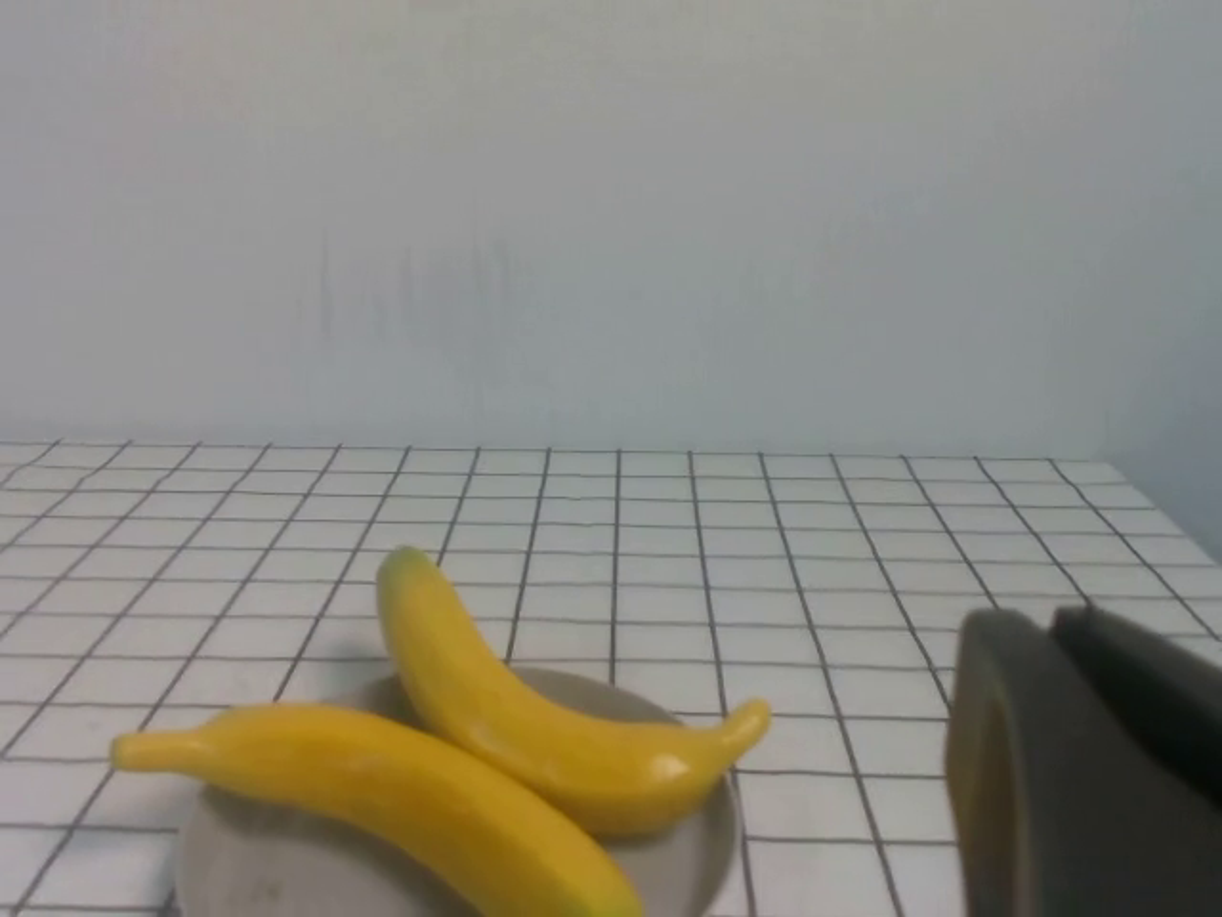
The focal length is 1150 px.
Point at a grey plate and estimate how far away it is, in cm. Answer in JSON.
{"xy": [249, 849], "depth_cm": 40.8}
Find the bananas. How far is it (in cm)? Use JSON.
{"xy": [554, 725], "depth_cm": 41.2}
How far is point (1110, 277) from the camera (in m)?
0.730
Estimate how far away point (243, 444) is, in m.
0.788
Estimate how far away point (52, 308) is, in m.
0.739
